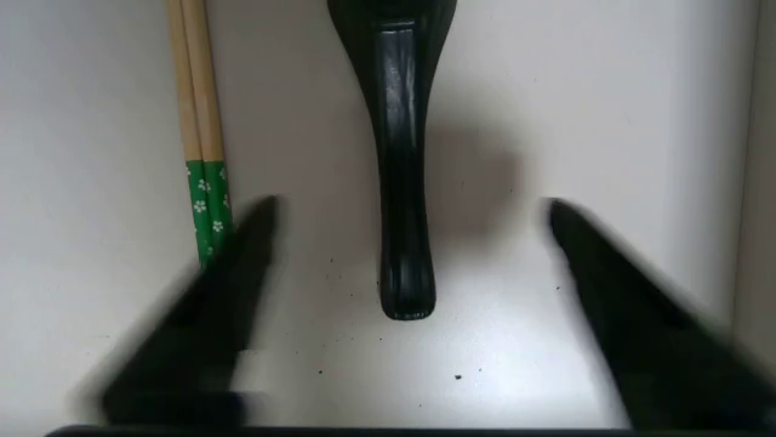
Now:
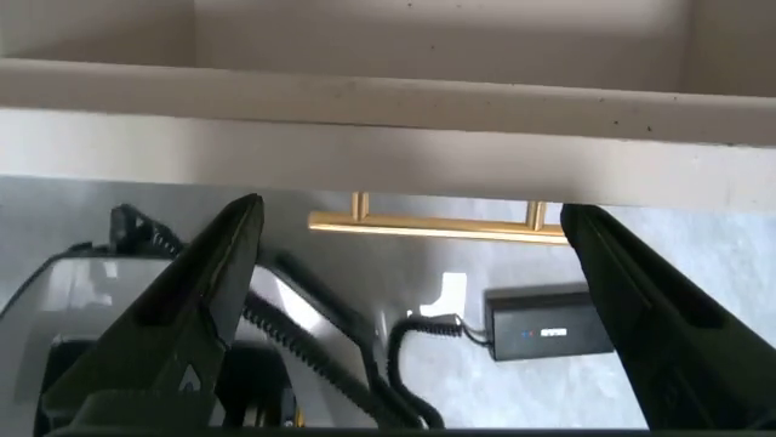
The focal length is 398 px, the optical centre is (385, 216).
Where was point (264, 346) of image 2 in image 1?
out of view
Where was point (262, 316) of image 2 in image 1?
out of view
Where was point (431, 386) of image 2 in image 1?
out of view
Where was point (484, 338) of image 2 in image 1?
out of view
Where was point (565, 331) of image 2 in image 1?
out of view
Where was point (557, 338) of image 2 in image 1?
out of view
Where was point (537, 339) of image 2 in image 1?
out of view
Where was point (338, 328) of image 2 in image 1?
out of view
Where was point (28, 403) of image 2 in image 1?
out of view
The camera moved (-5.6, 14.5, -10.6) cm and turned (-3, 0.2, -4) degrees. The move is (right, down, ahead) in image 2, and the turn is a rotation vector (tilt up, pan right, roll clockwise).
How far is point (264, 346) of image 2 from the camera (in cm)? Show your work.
Same point in image 1: out of view, so can't triangulate
Depth ≈ 47.1 cm
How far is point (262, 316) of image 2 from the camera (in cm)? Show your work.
Same point in image 1: out of view, so can't triangulate
Depth ≈ 45.1 cm
